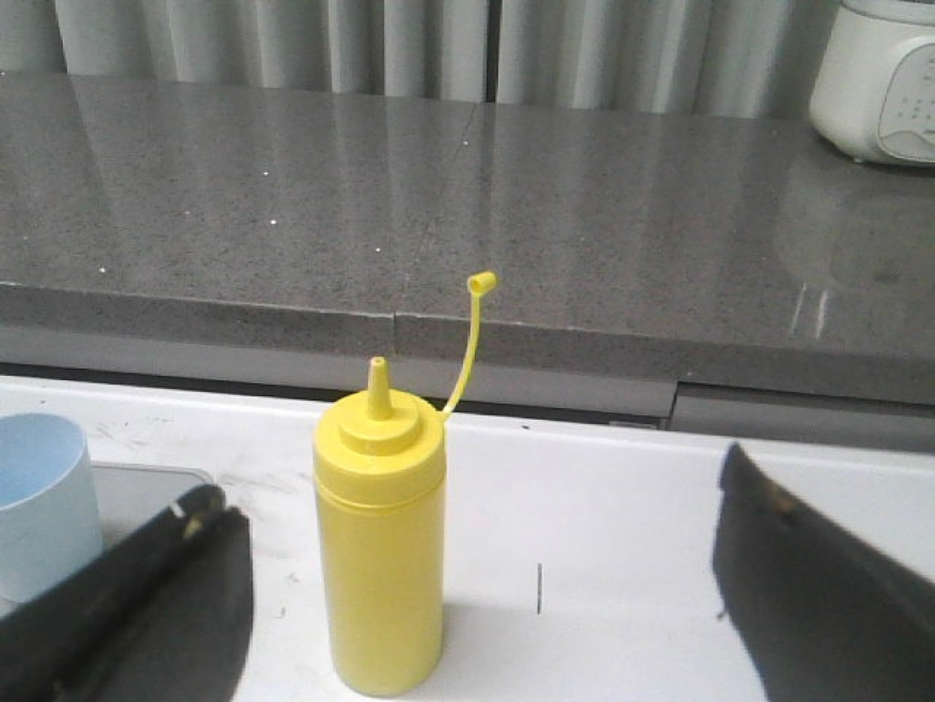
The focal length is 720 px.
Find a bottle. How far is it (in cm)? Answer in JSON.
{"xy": [382, 468], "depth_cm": 31.0}
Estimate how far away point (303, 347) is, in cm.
58.0
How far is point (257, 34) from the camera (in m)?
1.089
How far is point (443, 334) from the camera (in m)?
0.562
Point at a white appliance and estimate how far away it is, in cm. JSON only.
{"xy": [871, 106], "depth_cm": 82.6}
